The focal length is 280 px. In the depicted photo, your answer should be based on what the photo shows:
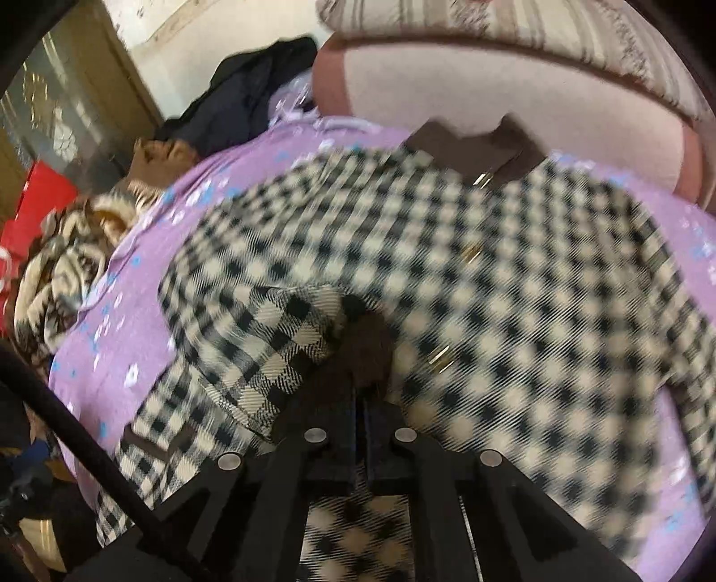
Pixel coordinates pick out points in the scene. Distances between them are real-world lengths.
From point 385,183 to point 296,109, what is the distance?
1.177 feet

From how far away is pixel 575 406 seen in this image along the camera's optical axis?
12.1 centimetres

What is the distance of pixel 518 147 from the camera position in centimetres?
22.8

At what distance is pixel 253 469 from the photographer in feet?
0.212

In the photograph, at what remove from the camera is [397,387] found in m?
0.163

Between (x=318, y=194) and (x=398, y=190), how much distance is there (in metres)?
0.082

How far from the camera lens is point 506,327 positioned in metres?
0.160

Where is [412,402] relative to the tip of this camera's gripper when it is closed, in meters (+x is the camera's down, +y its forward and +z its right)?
(0.020, 0.026, 0.035)

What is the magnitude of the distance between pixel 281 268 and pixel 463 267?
0.139 m

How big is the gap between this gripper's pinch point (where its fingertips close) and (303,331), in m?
0.038

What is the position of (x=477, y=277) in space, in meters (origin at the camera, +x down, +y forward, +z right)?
(-0.022, 0.184, 0.091)

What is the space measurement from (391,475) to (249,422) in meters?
0.099

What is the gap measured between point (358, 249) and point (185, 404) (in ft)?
0.624

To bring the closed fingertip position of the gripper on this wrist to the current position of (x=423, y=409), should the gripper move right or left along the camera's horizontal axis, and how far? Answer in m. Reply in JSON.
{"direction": "right", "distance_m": 0.041}

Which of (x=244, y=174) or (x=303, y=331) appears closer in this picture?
(x=303, y=331)

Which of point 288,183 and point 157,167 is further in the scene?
point 157,167

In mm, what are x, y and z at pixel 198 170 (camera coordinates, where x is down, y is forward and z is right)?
(-244, 388, -273)

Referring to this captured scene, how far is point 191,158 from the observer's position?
1.377 ft

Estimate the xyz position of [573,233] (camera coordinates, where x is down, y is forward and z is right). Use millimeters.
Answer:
(-66, 178, 196)

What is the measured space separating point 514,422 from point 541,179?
0.238m

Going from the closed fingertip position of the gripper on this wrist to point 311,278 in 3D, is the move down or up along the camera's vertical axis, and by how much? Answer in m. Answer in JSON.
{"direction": "up", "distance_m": 0.060}

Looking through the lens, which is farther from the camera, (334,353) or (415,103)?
(415,103)

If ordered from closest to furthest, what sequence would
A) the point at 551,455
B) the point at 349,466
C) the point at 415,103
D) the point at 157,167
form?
1. the point at 349,466
2. the point at 551,455
3. the point at 415,103
4. the point at 157,167

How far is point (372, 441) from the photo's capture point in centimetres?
7.7

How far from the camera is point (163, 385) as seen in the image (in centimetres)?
18.6

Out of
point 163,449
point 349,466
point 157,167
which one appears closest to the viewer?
point 349,466

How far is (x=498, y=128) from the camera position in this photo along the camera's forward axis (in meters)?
0.250
